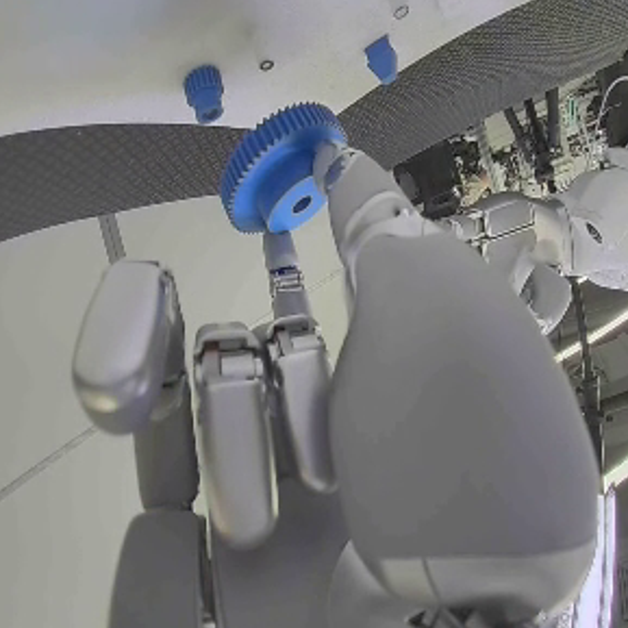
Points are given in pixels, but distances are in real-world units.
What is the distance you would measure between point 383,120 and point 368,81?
132 mm

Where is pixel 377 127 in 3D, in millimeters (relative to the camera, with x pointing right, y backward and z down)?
(82, -365, -206)

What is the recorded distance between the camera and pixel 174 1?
9.2 cm

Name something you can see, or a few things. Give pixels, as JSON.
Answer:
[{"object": "gear", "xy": [283, 174]}, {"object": "board", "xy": [44, 74]}]

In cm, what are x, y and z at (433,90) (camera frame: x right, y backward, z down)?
(14.1, -29.8, -22.1)

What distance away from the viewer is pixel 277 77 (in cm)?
18.2

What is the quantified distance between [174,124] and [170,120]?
1.2cm

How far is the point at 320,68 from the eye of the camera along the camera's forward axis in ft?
0.622

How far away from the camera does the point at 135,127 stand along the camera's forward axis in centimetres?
16.9

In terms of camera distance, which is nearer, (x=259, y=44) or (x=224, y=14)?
(x=224, y=14)

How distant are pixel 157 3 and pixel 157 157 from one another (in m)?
0.149

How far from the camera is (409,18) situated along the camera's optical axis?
0.507ft

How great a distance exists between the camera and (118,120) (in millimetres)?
148

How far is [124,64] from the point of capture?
110 mm

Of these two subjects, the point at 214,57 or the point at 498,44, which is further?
the point at 498,44

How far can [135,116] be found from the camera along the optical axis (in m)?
0.152

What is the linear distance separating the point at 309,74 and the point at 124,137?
0.140m

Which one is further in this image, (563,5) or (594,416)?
(594,416)
